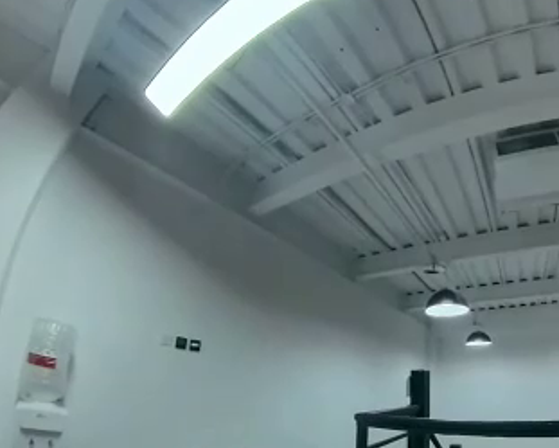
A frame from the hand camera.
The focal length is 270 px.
How long would a straight line from the spot at (324, 206) to the spot at (538, 286) be? Give it in metres.
About 3.70 metres
How long would a straight line from the spot at (554, 357) to the spot at (378, 384) be? Give it in metres.
About 3.45 metres
How long would a straight line from the spot at (358, 155) to the spot at (374, 211) be? Give it in metres.
About 1.27 metres
